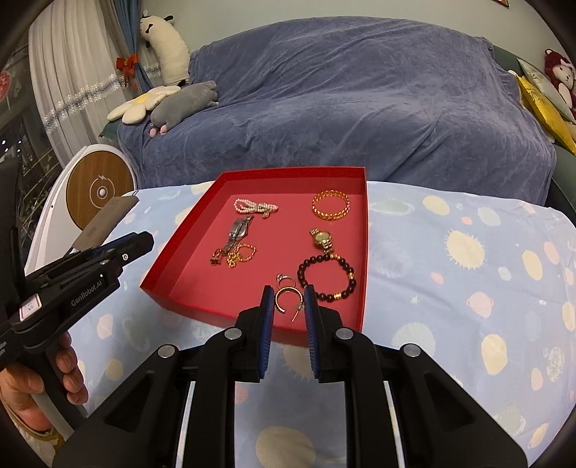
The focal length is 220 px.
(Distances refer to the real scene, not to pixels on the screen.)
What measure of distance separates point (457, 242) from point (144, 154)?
1.339 meters

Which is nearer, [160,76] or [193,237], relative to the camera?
[193,237]

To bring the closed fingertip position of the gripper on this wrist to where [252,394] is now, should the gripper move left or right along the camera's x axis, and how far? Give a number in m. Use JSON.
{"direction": "left", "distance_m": 0.034}

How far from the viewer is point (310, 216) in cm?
31.7

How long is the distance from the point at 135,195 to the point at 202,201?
368 millimetres

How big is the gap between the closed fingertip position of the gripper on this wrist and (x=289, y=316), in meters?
0.096

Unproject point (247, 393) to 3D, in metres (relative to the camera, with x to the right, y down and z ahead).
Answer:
(-0.038, 0.148, 0.164)

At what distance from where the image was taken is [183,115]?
38.52 inches

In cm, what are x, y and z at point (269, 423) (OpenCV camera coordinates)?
(-1.7, 16.6, 14.0)

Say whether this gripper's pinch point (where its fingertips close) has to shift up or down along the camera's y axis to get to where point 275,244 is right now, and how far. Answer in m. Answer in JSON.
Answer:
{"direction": "up", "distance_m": 0.022}

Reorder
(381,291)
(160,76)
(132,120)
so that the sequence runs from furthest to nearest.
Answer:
(160,76) → (132,120) → (381,291)

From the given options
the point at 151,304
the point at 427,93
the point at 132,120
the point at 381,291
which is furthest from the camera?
the point at 132,120

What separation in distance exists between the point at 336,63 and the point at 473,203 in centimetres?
96.9

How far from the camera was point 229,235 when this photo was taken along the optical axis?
30.6 centimetres

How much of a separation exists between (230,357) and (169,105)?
1.283 m

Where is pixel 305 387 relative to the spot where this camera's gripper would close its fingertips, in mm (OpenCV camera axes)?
(14, 100, 33)

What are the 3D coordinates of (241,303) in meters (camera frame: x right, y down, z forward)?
(-0.053, 0.079, 0.238)

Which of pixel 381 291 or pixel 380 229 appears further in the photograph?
pixel 380 229

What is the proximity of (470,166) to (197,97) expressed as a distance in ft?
4.425

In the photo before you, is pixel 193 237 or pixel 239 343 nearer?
pixel 239 343

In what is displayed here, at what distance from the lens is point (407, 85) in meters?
0.754

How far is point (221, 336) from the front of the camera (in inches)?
2.92

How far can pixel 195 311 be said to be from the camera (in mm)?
195

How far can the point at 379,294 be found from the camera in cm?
21.4

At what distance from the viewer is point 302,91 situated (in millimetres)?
909

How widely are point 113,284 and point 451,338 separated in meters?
0.280

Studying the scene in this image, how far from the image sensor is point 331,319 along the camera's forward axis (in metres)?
0.090
